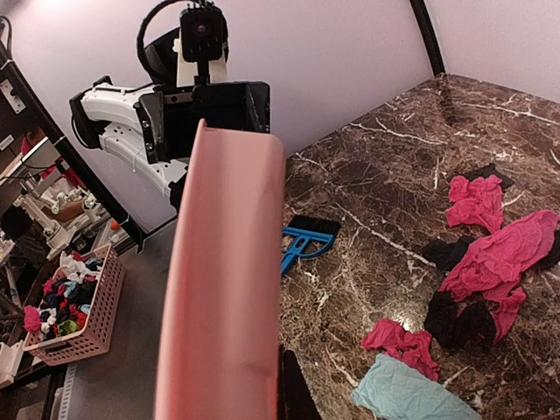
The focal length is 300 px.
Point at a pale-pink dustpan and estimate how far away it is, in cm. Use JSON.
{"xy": [219, 347], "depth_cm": 6.6}
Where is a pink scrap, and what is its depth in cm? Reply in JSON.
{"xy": [477, 199], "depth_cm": 34.5}
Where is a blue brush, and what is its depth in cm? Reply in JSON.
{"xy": [306, 229], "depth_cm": 49.7}
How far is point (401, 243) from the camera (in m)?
0.384
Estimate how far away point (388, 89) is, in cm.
76.4
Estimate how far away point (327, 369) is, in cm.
30.2
